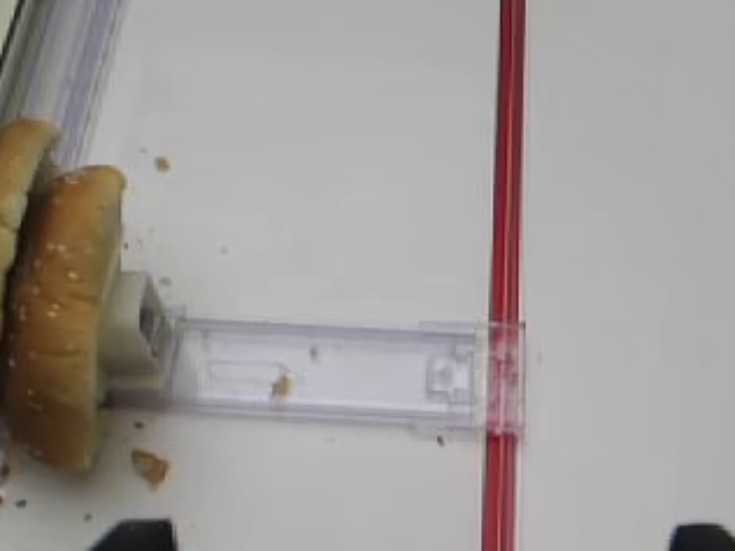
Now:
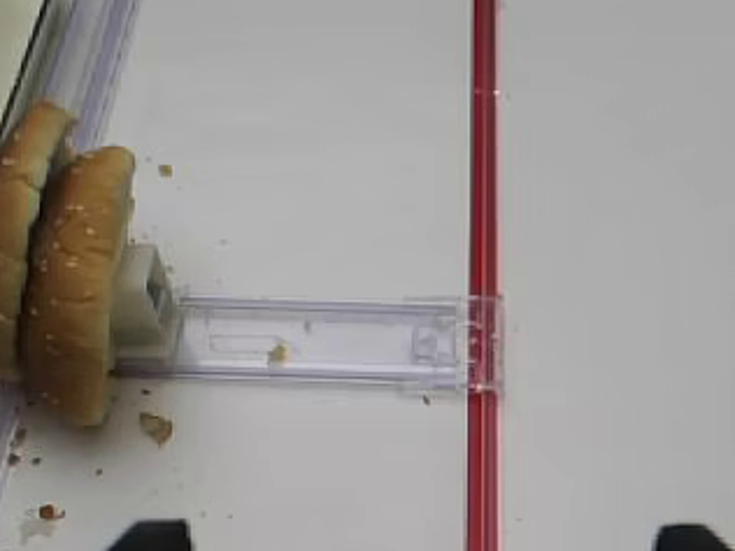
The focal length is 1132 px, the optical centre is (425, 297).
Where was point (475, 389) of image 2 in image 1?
[494, 431]
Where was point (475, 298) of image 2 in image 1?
[496, 325]
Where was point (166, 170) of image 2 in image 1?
[162, 164]
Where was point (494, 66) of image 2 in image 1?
[525, 46]
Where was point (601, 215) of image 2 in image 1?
[638, 227]
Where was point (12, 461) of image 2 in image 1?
out of view
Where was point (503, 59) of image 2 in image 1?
[536, 38]
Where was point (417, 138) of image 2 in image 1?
[439, 131]
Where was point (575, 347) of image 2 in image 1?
[605, 384]
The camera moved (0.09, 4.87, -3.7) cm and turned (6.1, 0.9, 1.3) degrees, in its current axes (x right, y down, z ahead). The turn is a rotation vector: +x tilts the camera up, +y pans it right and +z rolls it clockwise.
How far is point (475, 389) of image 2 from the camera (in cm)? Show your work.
Same point in image 1: (494, 431)
Lens distortion: small
Without the rotation = (494, 431) rotated by (-6.1, -0.9, -1.3) degrees = (482, 554)
Shift in y = 554 - 389 = 165 px
Pixels from centre = 554 - 297 = 257 px
Depth = (focal length · move down - pixels from centre · move ahead) / shift = (1132 · 4.87 - 257 · (-3.7)) / 165 = (5512.84 - (-950.9)) / 165 = 6463.74 / 165 = 39.2 cm
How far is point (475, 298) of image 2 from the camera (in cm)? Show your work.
Same point in image 1: (496, 325)
Lens distortion: small
Without the rotation = (496, 325) rotated by (-6.1, -0.9, -1.3) degrees = (481, 445)
Shift in y = 445 - 298 = 147 px
Pixels from centre = 445 - 297 = 148 px
Depth = (focal length · move down - pixels from centre · move ahead) / shift = (1132 · 4.87 - 148 · (-3.7)) / 147 = (5512.84 - (-547.6)) / 147 = 6060.44 / 147 = 41.2 cm
